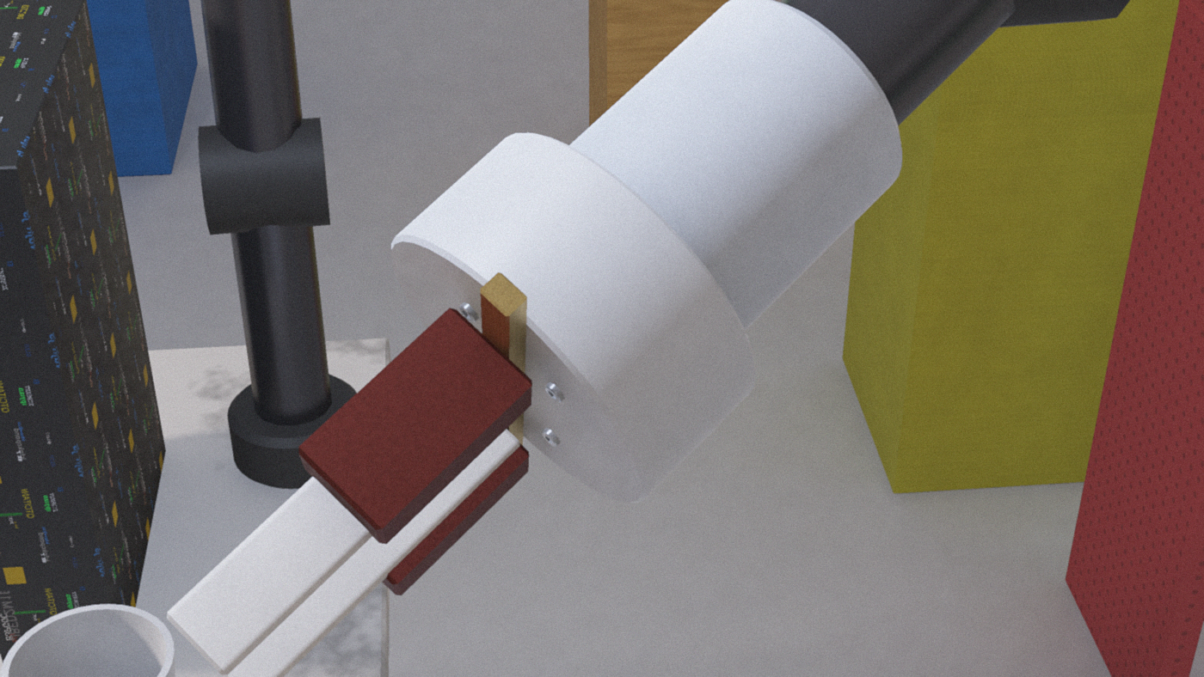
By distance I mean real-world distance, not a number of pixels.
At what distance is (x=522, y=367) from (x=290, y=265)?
528 millimetres

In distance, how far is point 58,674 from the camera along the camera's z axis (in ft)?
2.308

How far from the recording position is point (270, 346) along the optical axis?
35.76 inches

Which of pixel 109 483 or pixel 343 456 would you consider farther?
pixel 109 483

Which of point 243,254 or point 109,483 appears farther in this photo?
point 243,254

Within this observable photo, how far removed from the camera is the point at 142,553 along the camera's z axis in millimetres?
890

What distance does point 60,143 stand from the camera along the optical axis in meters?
0.755

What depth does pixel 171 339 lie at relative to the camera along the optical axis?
253.7 centimetres

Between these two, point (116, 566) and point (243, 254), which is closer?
point (116, 566)

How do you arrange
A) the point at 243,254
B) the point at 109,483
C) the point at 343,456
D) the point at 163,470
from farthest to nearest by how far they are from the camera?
1. the point at 163,470
2. the point at 243,254
3. the point at 109,483
4. the point at 343,456

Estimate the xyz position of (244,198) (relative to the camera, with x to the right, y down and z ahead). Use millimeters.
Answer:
(-177, -69, 850)

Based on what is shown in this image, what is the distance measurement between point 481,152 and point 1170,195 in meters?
1.540

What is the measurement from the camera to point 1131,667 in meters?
1.893

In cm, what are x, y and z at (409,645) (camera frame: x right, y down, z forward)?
(-22.4, 35.8, 200.1)

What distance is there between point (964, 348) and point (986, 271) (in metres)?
0.111

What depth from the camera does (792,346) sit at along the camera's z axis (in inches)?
99.29

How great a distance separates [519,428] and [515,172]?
0.073m

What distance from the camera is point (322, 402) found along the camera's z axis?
94.0 cm

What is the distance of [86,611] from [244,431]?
0.800 ft

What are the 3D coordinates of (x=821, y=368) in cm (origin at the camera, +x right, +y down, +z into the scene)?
(31.6, 4.4, 247.4)

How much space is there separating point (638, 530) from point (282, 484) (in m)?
1.265

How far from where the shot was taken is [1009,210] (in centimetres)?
200.9

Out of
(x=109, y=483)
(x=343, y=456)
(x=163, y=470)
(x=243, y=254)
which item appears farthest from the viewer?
(x=163, y=470)
